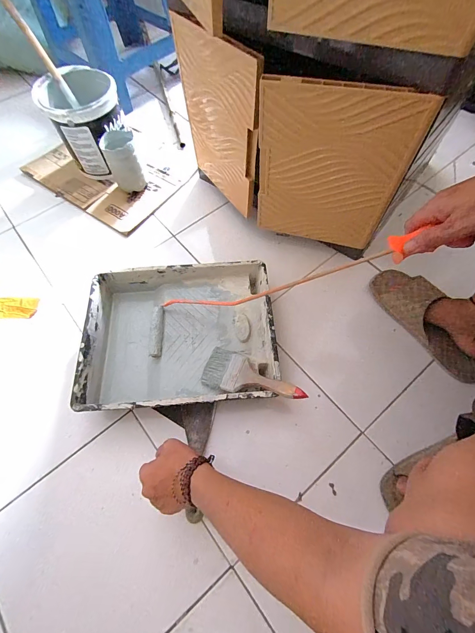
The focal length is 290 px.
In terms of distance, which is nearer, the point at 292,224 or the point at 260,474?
the point at 260,474

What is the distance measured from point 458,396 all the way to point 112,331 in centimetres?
66.4

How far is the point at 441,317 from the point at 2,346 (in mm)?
878

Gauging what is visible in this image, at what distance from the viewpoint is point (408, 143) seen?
0.436m

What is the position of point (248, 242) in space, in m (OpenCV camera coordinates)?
(0.026, -0.180, 0.722)

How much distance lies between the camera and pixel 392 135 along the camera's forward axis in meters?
0.431

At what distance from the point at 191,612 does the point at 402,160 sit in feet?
2.434

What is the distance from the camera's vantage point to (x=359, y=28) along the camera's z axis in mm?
351

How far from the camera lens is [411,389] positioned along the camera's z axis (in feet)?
1.799

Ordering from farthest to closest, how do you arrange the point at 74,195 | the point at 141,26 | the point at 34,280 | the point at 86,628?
1. the point at 141,26
2. the point at 74,195
3. the point at 34,280
4. the point at 86,628

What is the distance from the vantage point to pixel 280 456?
510 millimetres

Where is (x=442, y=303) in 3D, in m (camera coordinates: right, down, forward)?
(0.381, -0.024, 0.547)

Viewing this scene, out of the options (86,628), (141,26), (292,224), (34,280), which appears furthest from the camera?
(141,26)

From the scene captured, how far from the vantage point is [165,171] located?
0.822 m

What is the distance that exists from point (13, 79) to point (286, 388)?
144.1cm

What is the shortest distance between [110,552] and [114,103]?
0.927 meters

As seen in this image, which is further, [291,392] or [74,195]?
[74,195]

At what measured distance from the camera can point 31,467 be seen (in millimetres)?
513

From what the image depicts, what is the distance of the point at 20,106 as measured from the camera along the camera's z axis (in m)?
0.987

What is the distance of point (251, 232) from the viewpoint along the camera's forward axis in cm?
72.3

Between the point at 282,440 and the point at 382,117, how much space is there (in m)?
0.526

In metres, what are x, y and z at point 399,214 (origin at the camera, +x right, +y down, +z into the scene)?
(0.401, -0.253, 0.728)
